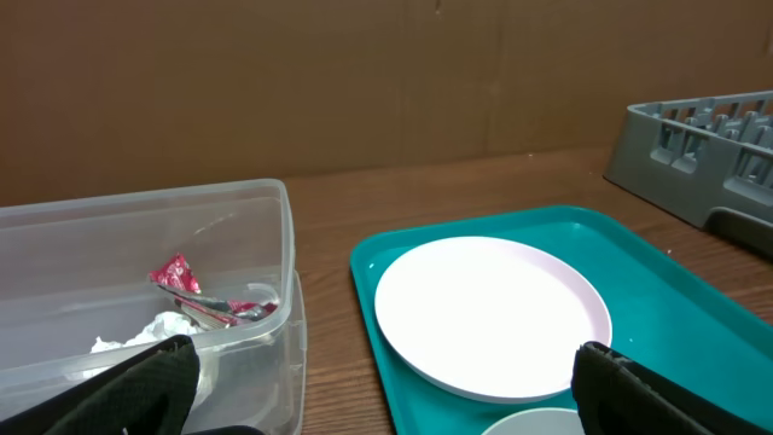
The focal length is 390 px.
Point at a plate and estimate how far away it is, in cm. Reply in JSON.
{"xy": [489, 312], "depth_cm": 33.7}
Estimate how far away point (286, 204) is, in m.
0.303
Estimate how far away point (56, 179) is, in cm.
53.4
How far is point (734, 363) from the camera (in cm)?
29.0
